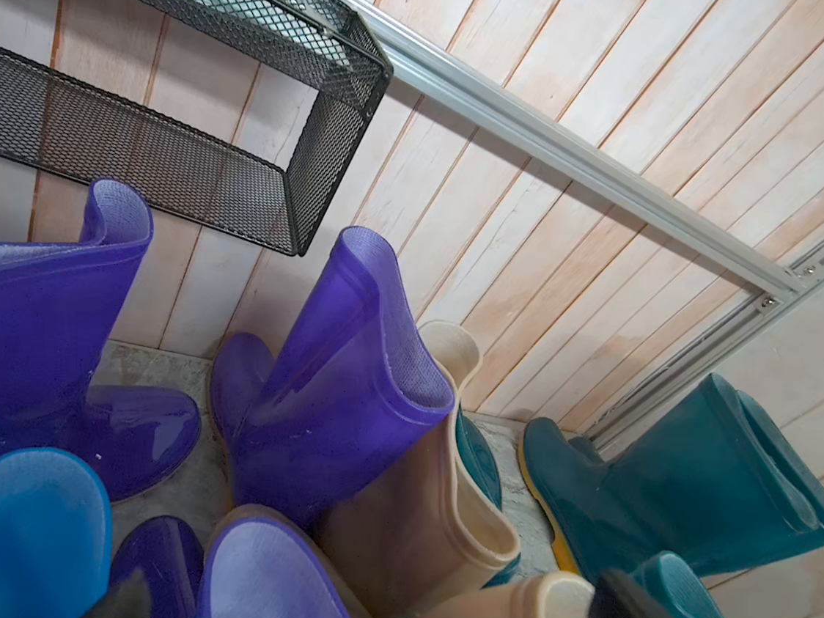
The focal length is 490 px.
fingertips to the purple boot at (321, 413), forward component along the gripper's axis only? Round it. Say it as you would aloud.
Twenty-one centimetres
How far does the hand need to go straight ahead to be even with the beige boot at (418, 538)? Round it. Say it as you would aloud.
Fifteen centimetres
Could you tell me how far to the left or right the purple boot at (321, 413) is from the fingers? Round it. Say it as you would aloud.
Left three centimetres
